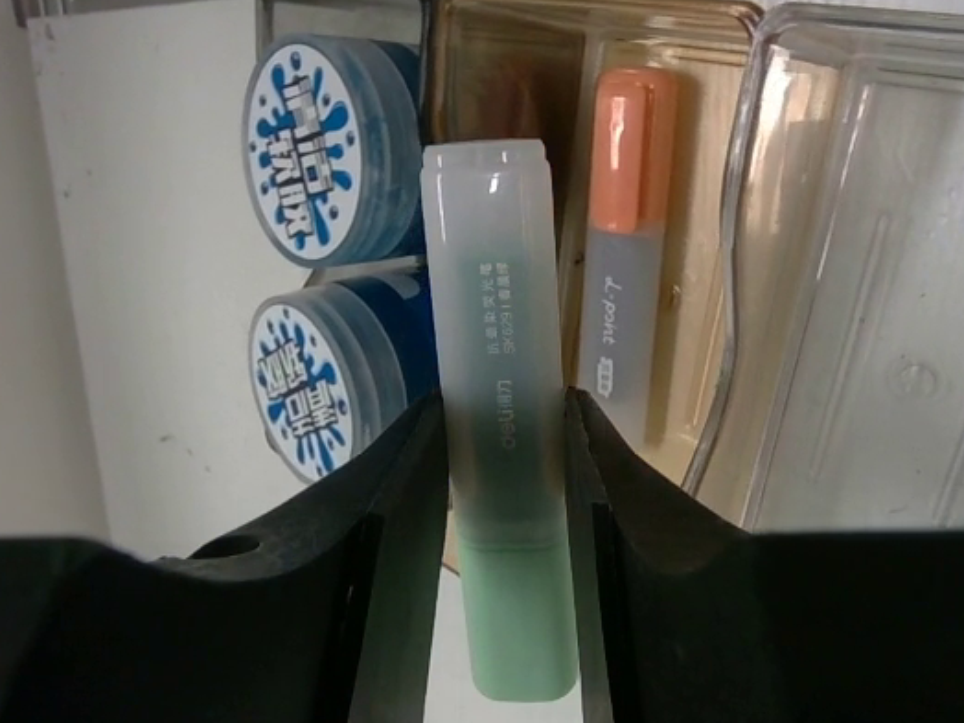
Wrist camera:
TCP approach distance the orange marker located at (635, 96): 87 millimeters
gripper advance to level with the green marker located at (484, 188): 16 millimeters
the orange marker located at (635, 96) horizontal side vs hand: right
the green marker located at (484, 188) sideways distance from gripper: left: 3 millimeters
